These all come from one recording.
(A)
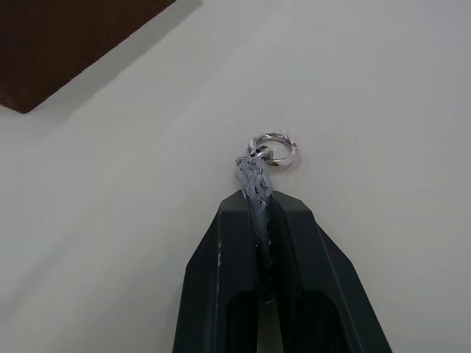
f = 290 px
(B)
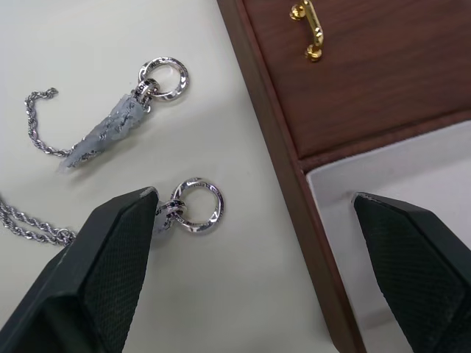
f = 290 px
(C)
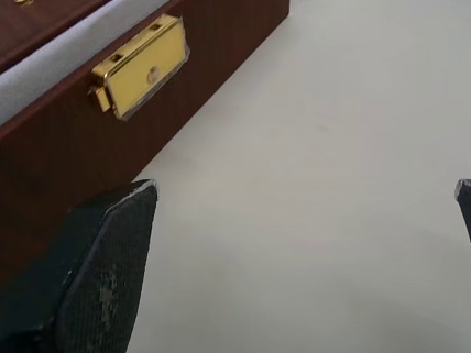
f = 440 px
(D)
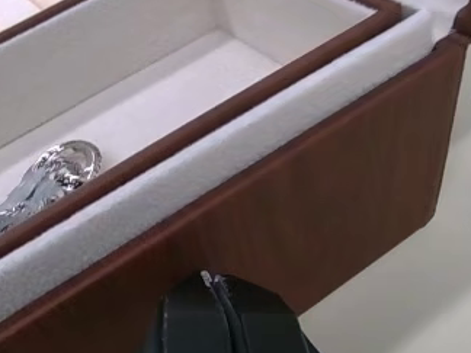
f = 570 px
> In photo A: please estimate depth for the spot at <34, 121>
0.139 meters
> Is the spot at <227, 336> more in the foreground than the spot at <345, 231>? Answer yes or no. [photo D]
yes
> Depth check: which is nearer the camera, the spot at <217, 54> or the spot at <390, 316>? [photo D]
the spot at <390, 316>
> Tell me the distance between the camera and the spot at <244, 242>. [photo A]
0.067 meters
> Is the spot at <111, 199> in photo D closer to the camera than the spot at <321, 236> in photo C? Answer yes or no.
yes
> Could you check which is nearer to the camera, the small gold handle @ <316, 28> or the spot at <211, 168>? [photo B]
the small gold handle @ <316, 28>
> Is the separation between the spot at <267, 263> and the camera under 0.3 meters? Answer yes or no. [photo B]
yes
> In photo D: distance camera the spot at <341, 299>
0.141 meters
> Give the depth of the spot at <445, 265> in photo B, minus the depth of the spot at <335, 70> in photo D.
-0.042 meters
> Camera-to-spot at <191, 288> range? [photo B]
0.105 meters
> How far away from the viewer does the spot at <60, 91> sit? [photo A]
0.151 meters
